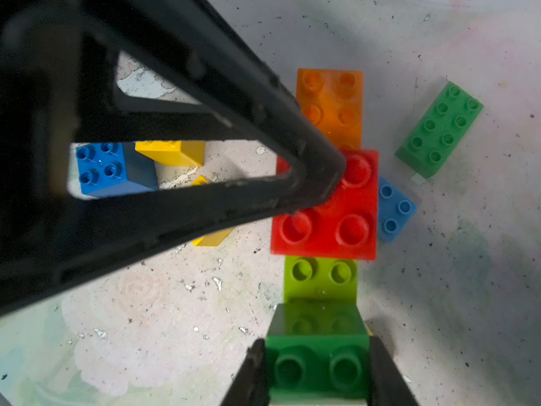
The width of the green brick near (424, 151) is 3 cm.
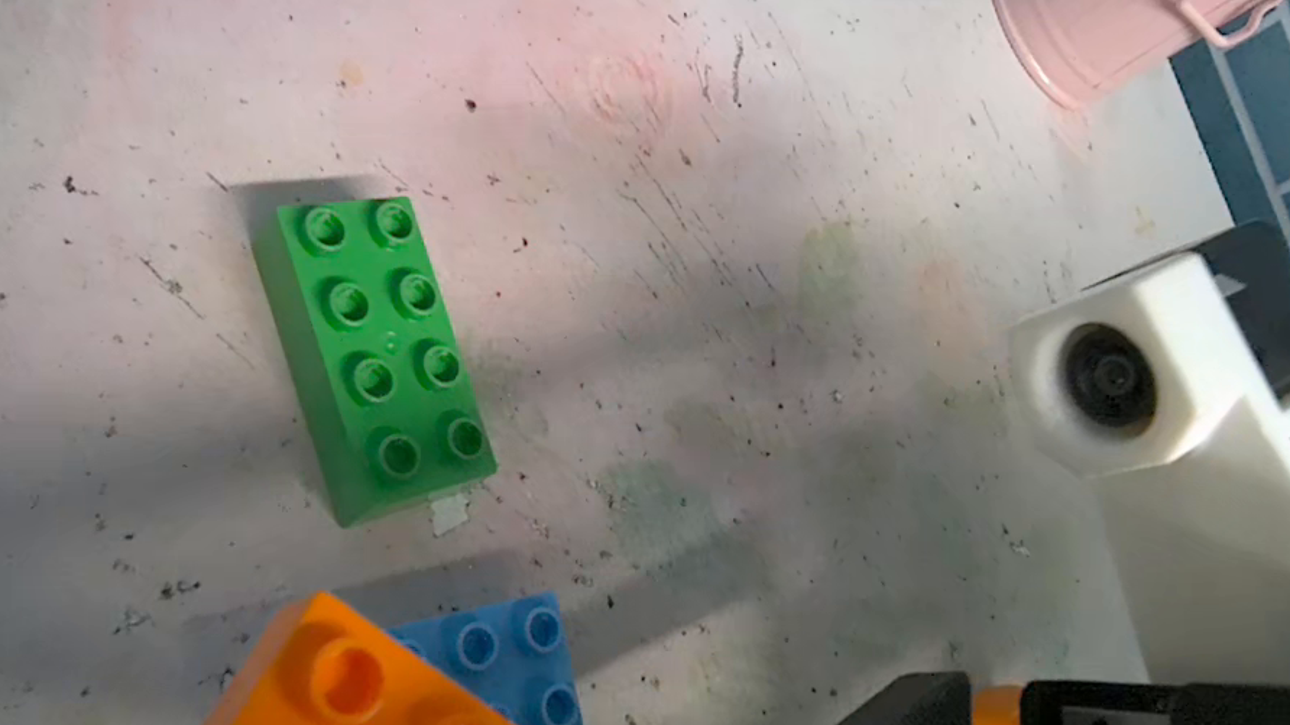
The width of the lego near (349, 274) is 3 cm.
